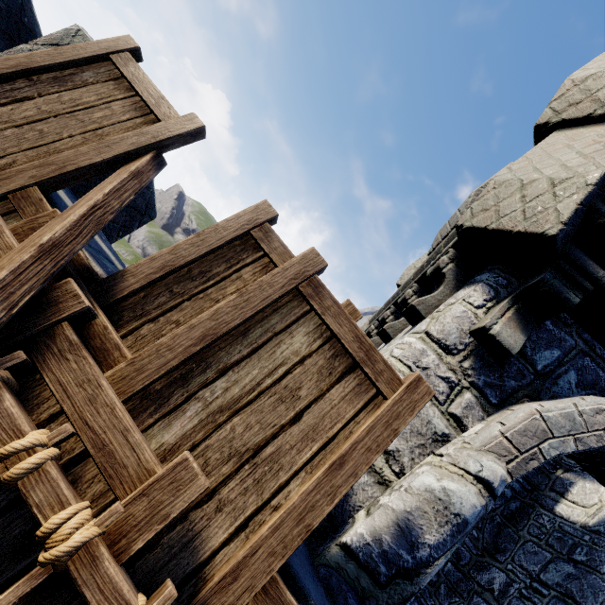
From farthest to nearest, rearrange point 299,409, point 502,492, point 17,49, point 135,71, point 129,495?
point 502,492 > point 17,49 > point 135,71 > point 299,409 > point 129,495

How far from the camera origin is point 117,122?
7.32 ft

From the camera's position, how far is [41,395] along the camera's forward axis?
121cm

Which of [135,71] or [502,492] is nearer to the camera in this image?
[135,71]

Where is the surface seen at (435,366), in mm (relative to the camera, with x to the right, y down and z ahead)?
(1099, 528, 2502)

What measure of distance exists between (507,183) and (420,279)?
59.8 inches

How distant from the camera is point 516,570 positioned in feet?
15.6

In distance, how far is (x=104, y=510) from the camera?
1.14 meters

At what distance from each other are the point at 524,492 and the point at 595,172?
19.7 ft

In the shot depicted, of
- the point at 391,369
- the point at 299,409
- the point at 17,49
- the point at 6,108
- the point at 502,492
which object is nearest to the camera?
the point at 299,409

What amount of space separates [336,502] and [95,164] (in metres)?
2.51

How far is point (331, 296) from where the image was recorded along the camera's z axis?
6.18 feet

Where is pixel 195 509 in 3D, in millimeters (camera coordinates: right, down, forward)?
(-489, 945, 1378)

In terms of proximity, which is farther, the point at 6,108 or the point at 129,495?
the point at 6,108

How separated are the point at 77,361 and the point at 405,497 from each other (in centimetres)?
205

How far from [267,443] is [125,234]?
3.50m

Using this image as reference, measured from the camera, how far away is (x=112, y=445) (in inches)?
47.0

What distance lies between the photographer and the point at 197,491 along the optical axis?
3.90 ft

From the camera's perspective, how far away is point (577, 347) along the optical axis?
8.55 feet

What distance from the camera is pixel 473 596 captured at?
4.89 m

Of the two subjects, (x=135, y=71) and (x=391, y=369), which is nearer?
(x=391, y=369)

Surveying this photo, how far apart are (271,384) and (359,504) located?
125cm

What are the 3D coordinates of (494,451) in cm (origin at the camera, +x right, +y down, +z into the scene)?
(133, 103, 209)
